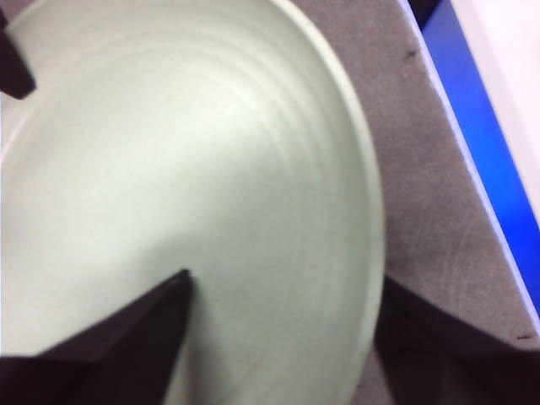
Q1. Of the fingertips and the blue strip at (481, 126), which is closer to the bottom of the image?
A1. the fingertips

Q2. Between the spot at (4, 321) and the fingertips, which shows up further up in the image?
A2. the fingertips

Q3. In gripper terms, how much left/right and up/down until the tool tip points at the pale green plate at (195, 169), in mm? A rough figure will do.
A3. 29 mm to the left, 35 mm up

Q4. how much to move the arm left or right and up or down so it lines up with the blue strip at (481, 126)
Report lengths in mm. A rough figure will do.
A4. 148 mm to the right, 26 mm up

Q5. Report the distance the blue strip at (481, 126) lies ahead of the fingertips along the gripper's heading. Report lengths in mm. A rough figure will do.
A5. 164 mm

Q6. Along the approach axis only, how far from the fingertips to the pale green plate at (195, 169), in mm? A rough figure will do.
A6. 17 mm

